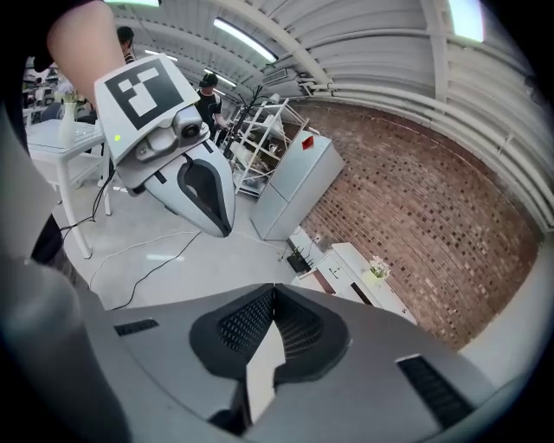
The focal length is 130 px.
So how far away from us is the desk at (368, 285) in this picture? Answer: Approximately 82.3 centimeters.
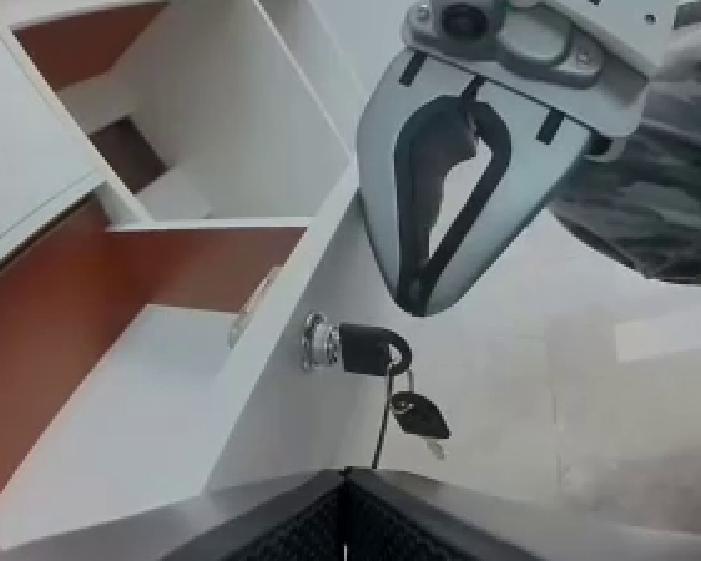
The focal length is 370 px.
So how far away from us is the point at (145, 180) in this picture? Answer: Approximately 86.4 centimeters.
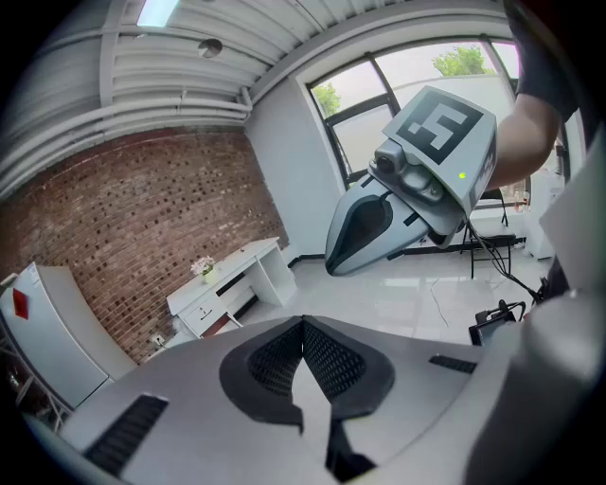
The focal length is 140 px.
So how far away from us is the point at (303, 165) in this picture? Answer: Approximately 185.3 centimeters.
